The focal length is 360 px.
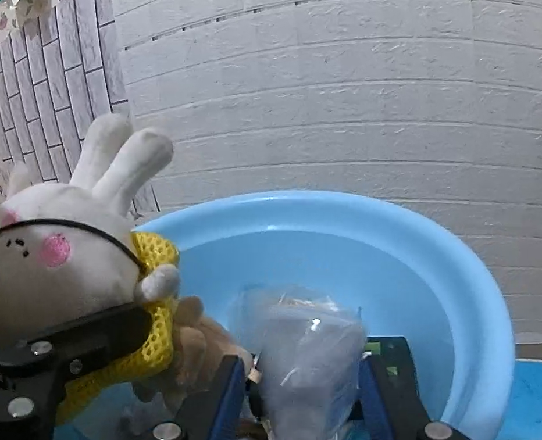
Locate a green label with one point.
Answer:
(374,346)

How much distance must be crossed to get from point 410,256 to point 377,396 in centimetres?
13.3

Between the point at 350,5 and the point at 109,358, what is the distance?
2.023ft

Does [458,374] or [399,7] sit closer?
[458,374]

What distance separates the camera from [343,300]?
24.4cm

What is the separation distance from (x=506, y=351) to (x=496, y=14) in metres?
0.597

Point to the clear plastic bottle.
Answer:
[312,367]

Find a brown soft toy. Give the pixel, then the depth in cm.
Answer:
(196, 338), 14.3 cm

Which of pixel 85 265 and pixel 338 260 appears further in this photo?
pixel 338 260

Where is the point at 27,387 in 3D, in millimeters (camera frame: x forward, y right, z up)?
(71, -67, -41)

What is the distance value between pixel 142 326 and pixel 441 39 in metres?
0.609

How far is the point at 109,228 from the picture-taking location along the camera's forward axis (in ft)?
0.419

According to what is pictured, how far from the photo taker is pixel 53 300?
10.3 centimetres

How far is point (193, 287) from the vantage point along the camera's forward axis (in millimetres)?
269

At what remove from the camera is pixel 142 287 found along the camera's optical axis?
0.125 m

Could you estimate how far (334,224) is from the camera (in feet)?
0.824

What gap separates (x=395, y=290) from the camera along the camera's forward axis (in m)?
0.210

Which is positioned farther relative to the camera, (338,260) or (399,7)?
(399,7)

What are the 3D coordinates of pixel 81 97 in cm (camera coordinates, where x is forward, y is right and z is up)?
(76.6, -47.1, 31.8)

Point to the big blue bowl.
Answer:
(469, 286)

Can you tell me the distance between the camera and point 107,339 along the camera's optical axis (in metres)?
0.105
